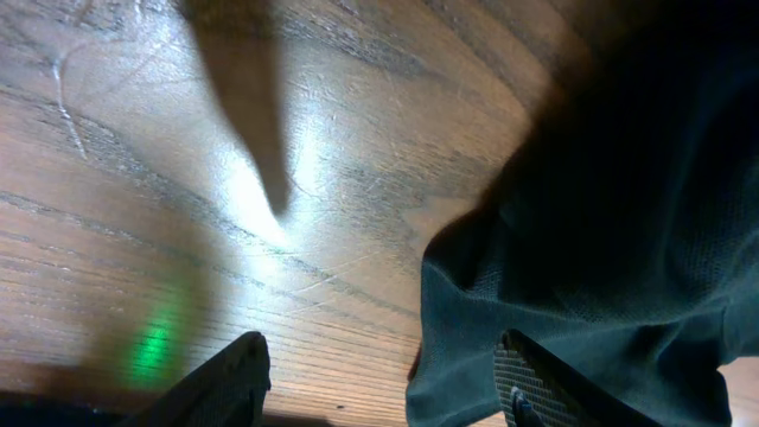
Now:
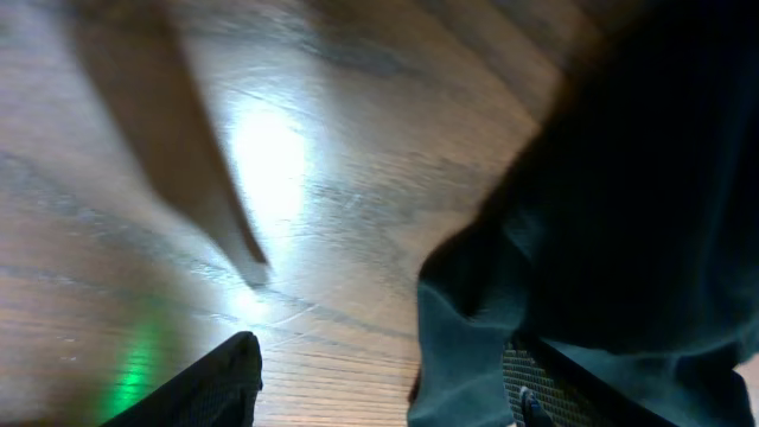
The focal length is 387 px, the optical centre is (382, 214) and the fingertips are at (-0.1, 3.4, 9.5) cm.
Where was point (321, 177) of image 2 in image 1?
[350, 160]
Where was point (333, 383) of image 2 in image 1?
[341, 355]
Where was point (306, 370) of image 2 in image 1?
[318, 340]
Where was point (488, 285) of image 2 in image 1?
[486, 266]
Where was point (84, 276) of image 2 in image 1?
[142, 234]
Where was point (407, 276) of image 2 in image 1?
[415, 256]
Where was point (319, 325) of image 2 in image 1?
[335, 296]
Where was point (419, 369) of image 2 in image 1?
[419, 348]
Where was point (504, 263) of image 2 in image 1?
[502, 248]
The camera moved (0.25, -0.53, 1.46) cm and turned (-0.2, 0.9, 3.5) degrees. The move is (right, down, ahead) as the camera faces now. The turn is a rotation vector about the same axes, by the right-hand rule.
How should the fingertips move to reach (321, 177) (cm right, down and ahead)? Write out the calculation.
Match in image 1: (350, 160)
Lens distortion: small
With the camera's turn undone = (350, 160) rotated by (0.2, -0.9, -3.5) degrees = (341, 161)
Shift in x = 341 - 321 = 20 px
Pixels from centre = 341 - 382 = -41 px
Depth = (focal length × move right - pixels from centre × move ahead) / shift = (387 × 0.25 - (-41) × 1.46) / 20 = (96.75 - (-59.86)) / 20 = 156.61 / 20 = 7.8 cm
Right of the camera = (x - centre x) × depth / focal length = (321 - 382) × 7.8 / 387 = -1.2 cm
Down from the camera = (y - centre y) × depth / focal length = (177 - 214) × 7.8 / 387 = -0.7 cm
From the fingertips = (right, down, depth) - fingertips = (-1.2, -0.7, 7.8) - (-0.1, 3.4, 9.5) = (-1.1, -4.1, -1.7) cm
Is that point where the fingertips would close? no
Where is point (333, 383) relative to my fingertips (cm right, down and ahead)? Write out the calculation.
Match in image 1: (341, 355)
Lens distortion: small
With the camera's turn undone = (341, 355) rotated by (0.2, -0.9, -3.5) degrees = (344, 356)
Shift in y = 356 - 383 = -27 px
Pixels from centre = 356 - 214 = 142 px
Depth = (focal length × move down - pixels from centre × move ahead) / shift = (387 × (-0.53) - 142 × 1.46) / (-27) = (-205.11 - 207.32) / (-27) = -412.43 / (-27) = 15.3 cm
Right of the camera = (x - centre x) × depth / focal length = (333 - 382) × 15.3 / 387 = -1.9 cm
Down from the camera = (y - centre y) × depth / focal length = (383 - 214) × 15.3 / 387 = 6.7 cm
From the fingertips = (right, down, depth) - fingertips = (-1.9, 6.7, 15.3) - (-0.1, 3.4, 9.5) = (-1.8, 3.3, 5.8) cm
Is that point where the fingertips would close? no
